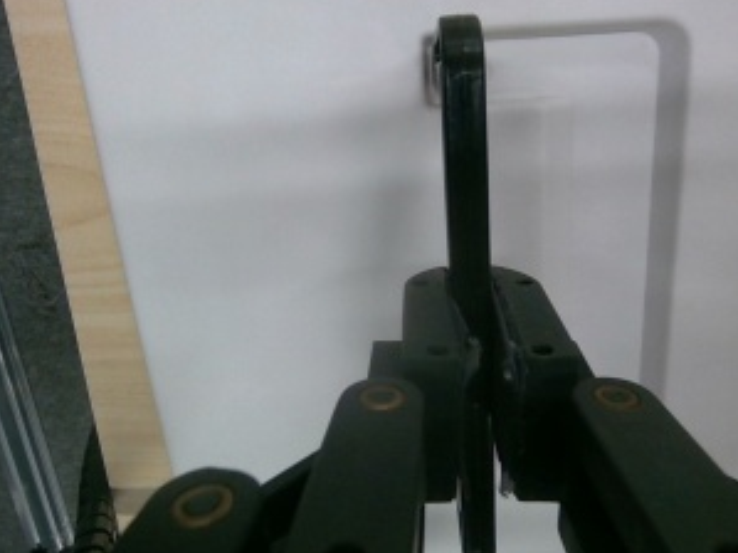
Query: between the spot at pixel x=270, y=45 and the spot at pixel x=25, y=472 which is further from camera
Result: The spot at pixel x=25, y=472.
Query: Could you check which is nearer to the camera, the spot at pixel x=381, y=55 or the spot at pixel x=65, y=369?
Result: The spot at pixel x=381, y=55.
Query: Let me know the depth of the spot at pixel x=297, y=487. I need it in metres.
Result: About 0.068 meters.
